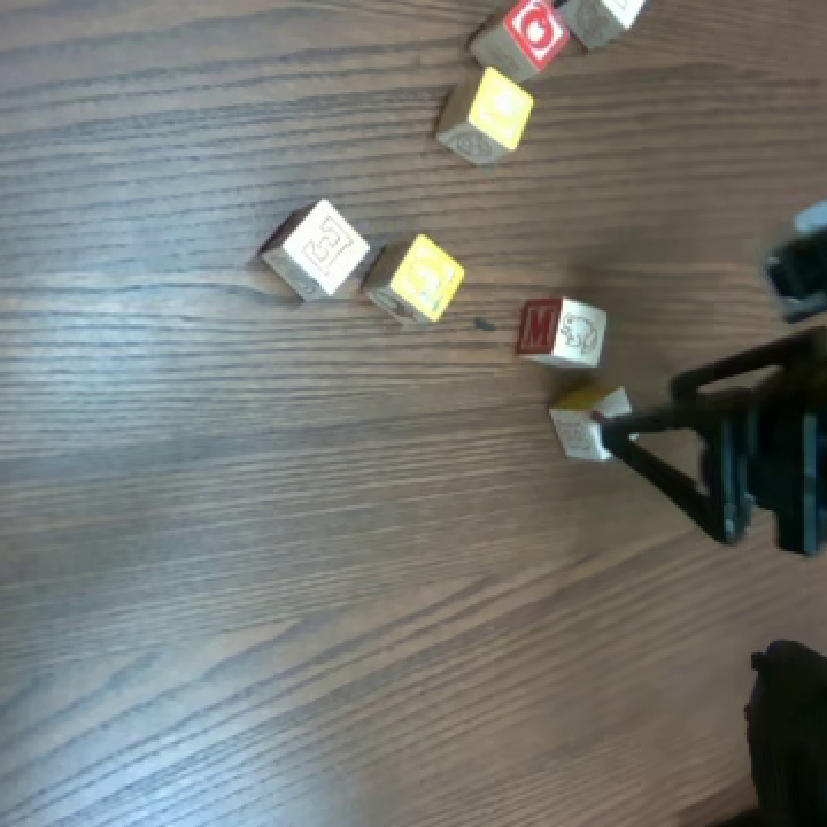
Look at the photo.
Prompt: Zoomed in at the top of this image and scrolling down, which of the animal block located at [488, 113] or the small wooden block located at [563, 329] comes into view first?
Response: the animal block

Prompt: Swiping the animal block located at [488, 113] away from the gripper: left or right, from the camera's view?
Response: right

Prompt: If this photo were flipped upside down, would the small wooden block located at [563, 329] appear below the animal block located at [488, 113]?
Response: no

